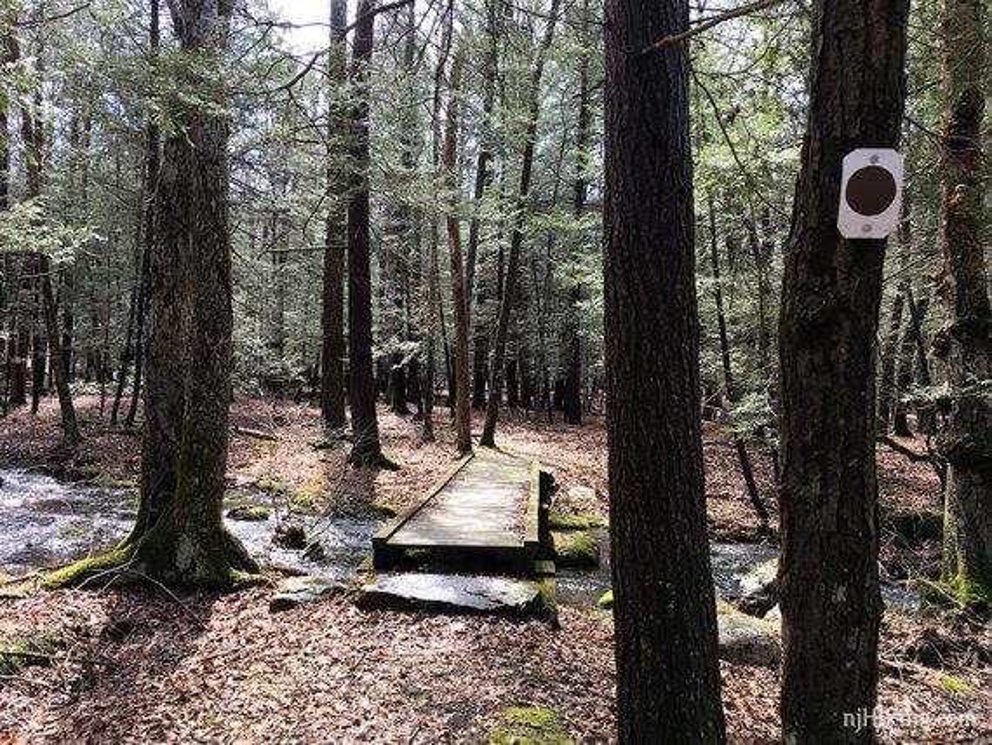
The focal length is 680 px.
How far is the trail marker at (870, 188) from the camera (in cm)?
198.2
